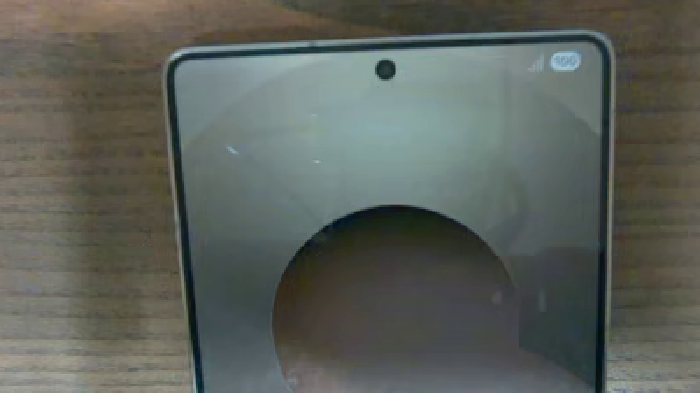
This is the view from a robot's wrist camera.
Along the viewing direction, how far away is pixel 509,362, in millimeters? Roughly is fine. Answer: 99 millimeters
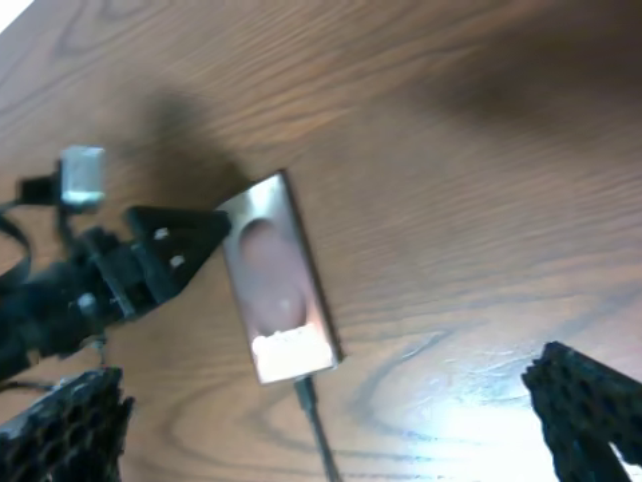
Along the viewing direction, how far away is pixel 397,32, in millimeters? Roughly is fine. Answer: 328 millimeters
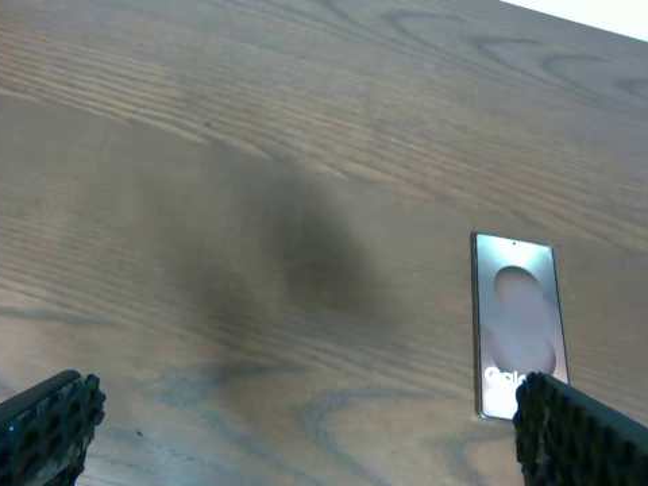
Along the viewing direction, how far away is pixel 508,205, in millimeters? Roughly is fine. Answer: 439 millimeters
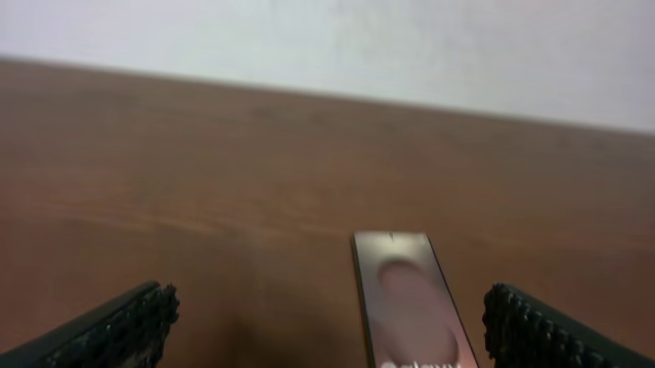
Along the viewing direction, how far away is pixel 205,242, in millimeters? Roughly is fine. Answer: 293 millimeters
